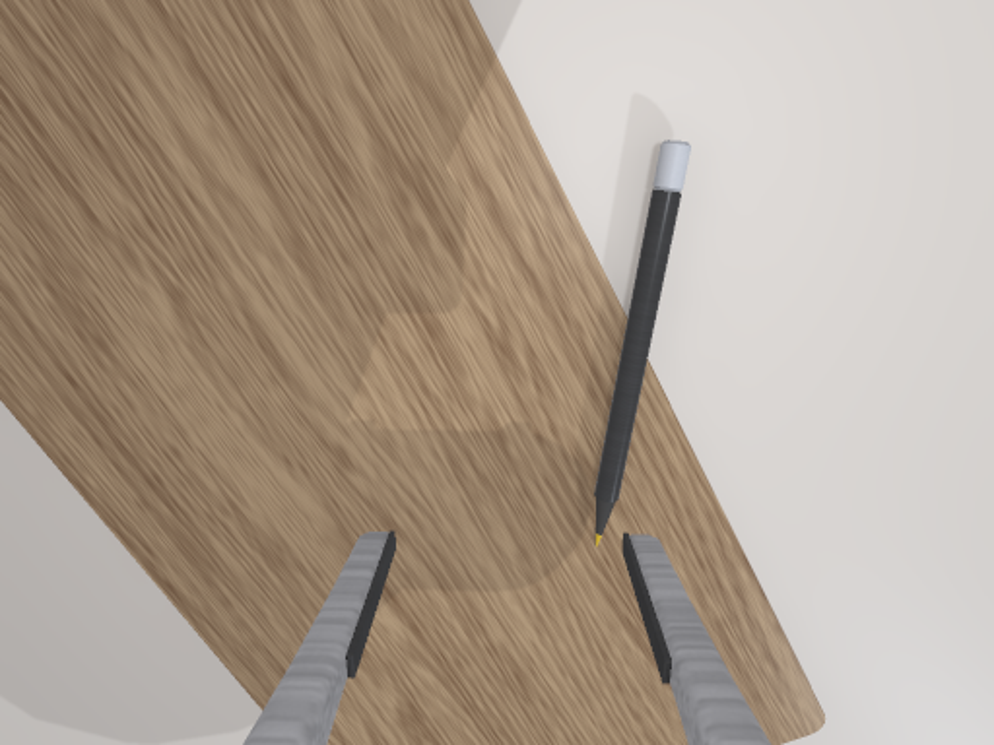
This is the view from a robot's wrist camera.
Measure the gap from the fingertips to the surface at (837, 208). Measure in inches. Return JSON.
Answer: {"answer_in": 6.1}
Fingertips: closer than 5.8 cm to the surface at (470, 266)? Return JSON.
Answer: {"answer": false}
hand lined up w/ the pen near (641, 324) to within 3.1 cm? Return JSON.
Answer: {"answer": false}
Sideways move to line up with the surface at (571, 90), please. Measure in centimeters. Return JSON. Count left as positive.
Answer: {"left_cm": -1.9}
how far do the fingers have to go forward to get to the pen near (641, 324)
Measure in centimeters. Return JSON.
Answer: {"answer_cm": 8.8}
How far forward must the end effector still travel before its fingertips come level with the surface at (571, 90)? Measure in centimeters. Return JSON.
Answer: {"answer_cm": 9.9}
